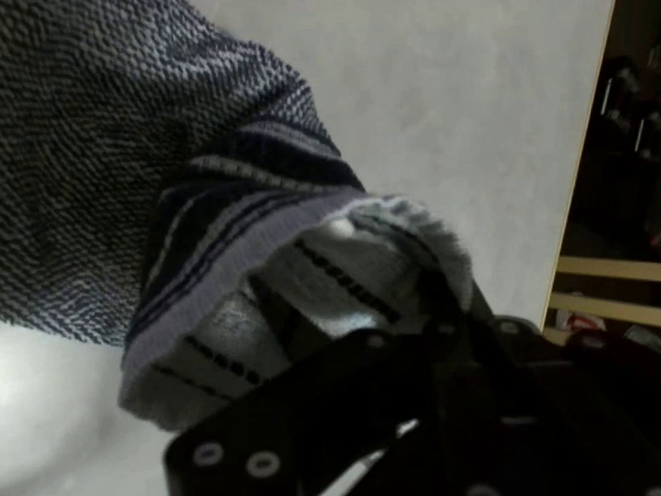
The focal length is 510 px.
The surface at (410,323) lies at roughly 15.6cm from the camera.
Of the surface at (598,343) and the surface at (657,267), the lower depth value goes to the surface at (598,343).
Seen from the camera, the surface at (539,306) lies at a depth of 47.4cm.
